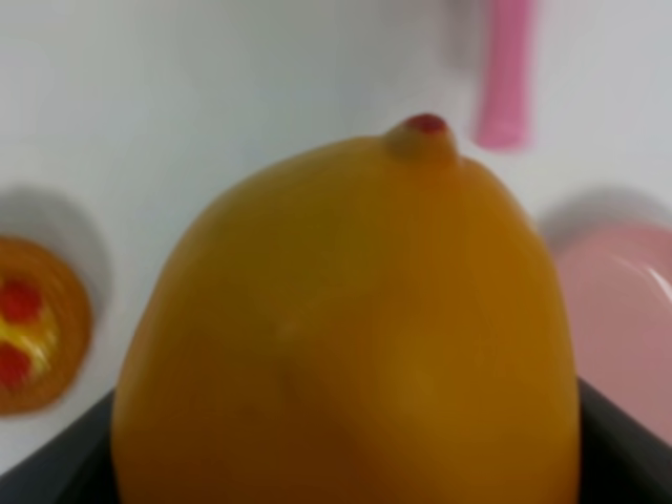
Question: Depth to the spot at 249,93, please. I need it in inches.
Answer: ~11.0 inches

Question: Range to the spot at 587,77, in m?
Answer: ~0.293 meters

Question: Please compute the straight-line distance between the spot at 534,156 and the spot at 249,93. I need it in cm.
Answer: ~13.1 centimeters

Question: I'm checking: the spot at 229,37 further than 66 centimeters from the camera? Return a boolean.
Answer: False

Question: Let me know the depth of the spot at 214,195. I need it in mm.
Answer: ~278 millimeters

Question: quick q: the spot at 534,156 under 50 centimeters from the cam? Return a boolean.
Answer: True

